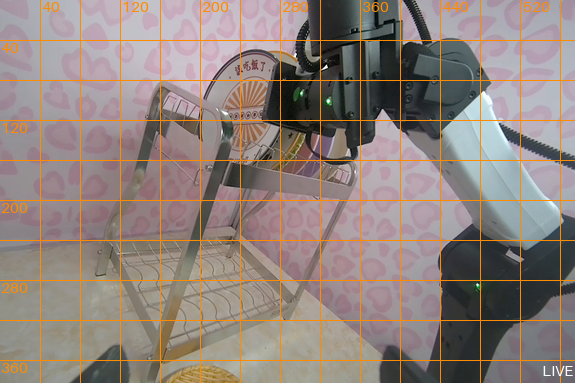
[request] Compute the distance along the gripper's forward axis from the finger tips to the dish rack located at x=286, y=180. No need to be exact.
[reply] The along-axis distance from the fingertips to the dish rack located at x=286, y=180 works out to 32 centimetres.
